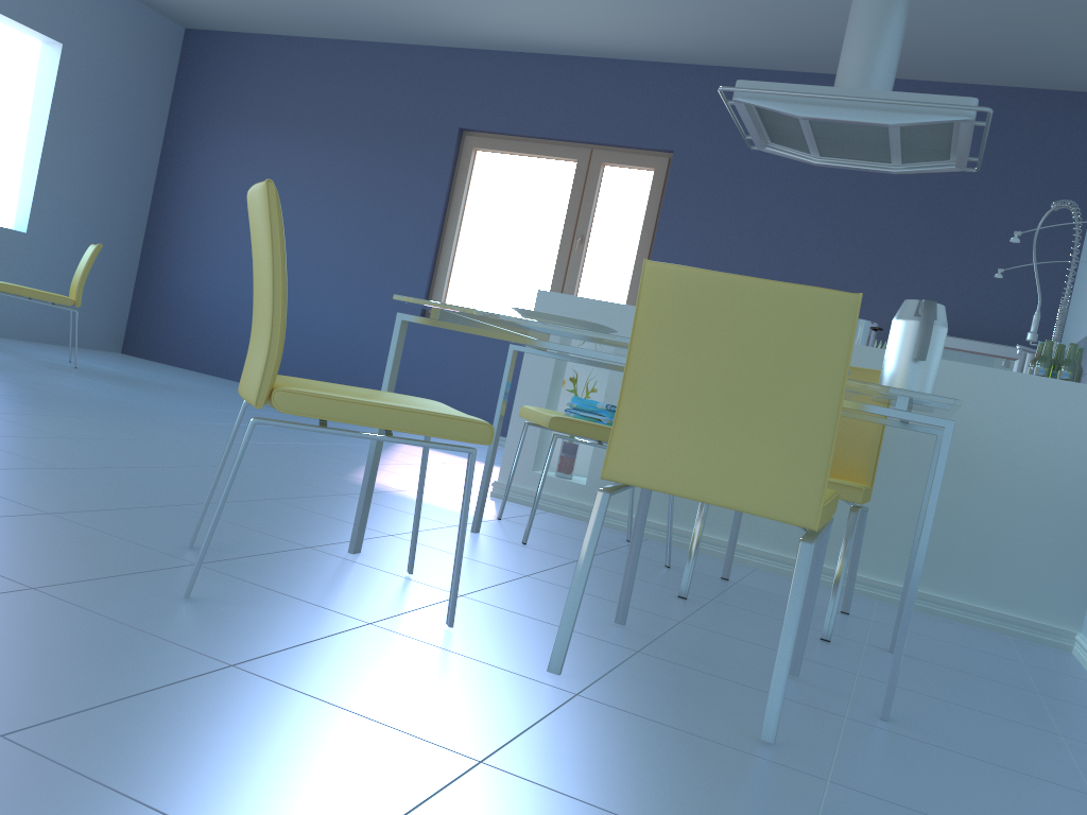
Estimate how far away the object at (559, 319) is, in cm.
206.6
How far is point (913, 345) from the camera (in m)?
2.013
